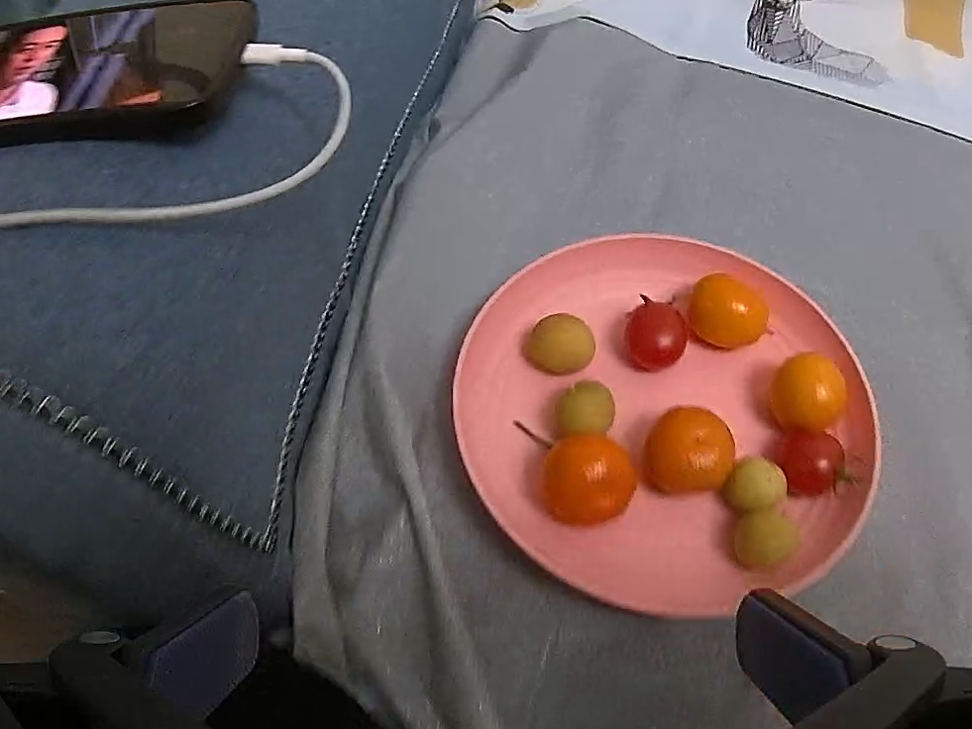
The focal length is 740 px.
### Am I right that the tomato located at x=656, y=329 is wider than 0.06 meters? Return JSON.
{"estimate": false}

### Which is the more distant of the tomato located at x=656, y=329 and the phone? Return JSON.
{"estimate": "tomato"}

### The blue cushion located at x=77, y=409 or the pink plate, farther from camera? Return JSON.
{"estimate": "pink plate"}

